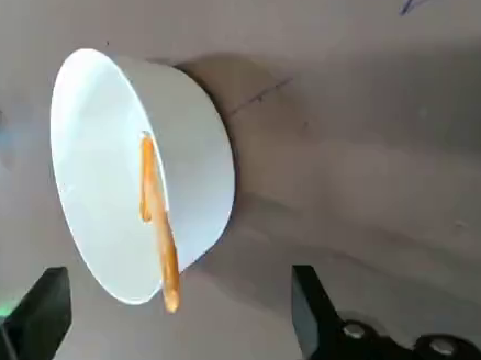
### Quick one: gripper-relative move to the white bowl at (109, 100), all three components?
A. right 4.4 cm; down 5.8 cm; forward 8.1 cm
B. right 4.4 cm; up 5.8 cm; forward 8.1 cm
C. left 4.4 cm; down 5.8 cm; forward 8.1 cm
D. left 4.4 cm; up 5.8 cm; forward 8.1 cm
D

